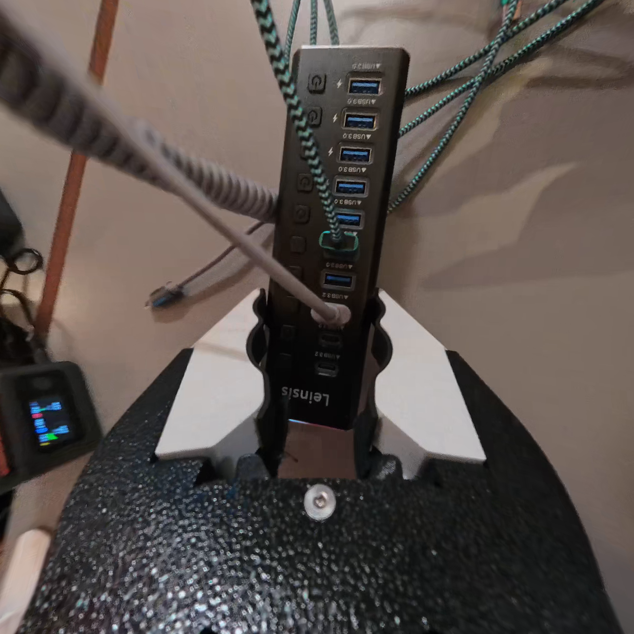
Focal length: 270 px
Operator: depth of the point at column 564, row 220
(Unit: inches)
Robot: 5.1
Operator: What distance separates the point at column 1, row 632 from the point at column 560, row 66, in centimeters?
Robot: 57.2
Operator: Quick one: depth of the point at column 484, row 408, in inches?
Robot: 2.8
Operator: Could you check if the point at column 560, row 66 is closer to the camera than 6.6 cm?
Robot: Nope.
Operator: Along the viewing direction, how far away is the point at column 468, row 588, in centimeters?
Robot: 4.0
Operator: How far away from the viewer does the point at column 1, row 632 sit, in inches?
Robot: 9.2
